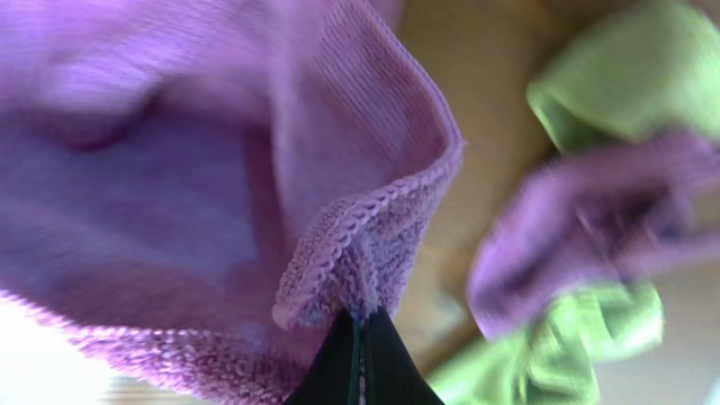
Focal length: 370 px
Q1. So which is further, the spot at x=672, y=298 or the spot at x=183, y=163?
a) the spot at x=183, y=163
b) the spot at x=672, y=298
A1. b

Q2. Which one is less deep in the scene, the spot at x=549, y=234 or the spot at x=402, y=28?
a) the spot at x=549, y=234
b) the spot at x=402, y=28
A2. b

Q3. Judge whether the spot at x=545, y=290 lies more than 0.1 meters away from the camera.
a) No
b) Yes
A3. b

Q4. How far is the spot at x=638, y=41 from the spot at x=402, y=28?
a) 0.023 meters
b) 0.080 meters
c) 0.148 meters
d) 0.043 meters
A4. c

